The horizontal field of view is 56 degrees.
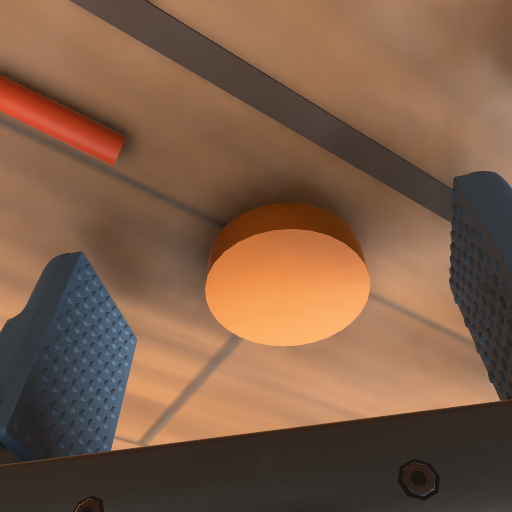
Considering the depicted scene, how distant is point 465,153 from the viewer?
12.3 cm

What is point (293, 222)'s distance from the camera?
0.414ft

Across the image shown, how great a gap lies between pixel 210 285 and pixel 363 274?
0.044m

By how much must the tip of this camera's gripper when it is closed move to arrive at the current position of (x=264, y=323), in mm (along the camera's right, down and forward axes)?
(-2, 17, 17)

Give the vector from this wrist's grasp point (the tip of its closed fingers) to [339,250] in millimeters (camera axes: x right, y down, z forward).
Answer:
(18, -5, -2)

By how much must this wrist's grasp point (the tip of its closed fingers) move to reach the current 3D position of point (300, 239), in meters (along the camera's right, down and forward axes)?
(0.007, -0.008, -0.005)

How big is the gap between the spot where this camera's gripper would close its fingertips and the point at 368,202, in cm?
3.3

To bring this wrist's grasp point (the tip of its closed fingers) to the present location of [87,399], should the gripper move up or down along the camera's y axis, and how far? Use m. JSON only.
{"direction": "down", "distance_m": 0.031}

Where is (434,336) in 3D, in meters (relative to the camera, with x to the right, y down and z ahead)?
(0.064, 0.029, 0.171)

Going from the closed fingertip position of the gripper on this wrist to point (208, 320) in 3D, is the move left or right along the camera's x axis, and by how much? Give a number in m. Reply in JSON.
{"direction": "left", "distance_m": 0.021}

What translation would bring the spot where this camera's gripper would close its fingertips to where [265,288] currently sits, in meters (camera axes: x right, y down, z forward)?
(-0.002, 0.006, 0.007)

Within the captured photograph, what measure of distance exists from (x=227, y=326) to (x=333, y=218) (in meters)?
0.047

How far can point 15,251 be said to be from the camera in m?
0.144

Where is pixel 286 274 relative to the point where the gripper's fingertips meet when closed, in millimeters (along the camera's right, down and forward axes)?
(4, 2, 3)

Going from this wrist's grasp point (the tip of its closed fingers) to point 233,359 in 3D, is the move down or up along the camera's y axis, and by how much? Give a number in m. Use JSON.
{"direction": "down", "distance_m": 0.035}

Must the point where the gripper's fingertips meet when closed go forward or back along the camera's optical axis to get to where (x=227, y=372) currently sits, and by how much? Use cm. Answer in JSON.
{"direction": "forward", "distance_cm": 5.3}

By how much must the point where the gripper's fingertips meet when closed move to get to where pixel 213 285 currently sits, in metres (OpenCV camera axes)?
(-0.017, 0.005, 0.006)

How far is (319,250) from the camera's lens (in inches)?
5.07

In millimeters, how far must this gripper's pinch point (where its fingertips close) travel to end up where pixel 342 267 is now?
20

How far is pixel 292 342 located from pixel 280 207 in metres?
0.047
